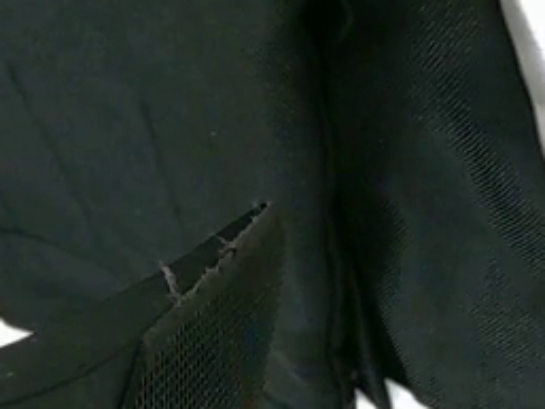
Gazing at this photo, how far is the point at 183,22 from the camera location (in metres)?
0.173

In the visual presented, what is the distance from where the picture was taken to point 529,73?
0.155 metres

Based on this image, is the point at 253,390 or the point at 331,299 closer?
the point at 253,390

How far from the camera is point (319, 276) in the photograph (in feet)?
0.670

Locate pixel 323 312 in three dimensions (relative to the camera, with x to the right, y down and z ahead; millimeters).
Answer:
(13, 27, 213)

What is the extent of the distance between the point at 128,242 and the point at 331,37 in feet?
0.397

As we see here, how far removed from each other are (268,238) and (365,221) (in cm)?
6.8

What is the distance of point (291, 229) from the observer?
0.195 m

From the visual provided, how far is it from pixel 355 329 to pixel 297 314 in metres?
0.021

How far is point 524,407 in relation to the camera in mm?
210

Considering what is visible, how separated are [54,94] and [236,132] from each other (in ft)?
0.202

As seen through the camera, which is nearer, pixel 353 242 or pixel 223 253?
pixel 223 253

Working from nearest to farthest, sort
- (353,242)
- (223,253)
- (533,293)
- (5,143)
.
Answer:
(223,253)
(533,293)
(353,242)
(5,143)

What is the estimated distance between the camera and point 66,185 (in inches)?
10.15

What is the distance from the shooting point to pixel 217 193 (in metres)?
0.210

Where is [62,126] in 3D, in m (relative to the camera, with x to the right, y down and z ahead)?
(-0.054, -0.021, 0.234)

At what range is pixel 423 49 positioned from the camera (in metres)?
0.158

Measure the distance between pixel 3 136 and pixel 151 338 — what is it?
17.6cm

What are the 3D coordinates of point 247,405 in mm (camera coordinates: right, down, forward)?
(-3, 30, 131)

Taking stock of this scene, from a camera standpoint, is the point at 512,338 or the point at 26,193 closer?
the point at 512,338

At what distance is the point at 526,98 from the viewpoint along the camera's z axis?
6.19 inches

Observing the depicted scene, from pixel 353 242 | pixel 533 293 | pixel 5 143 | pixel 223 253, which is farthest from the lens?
pixel 5 143
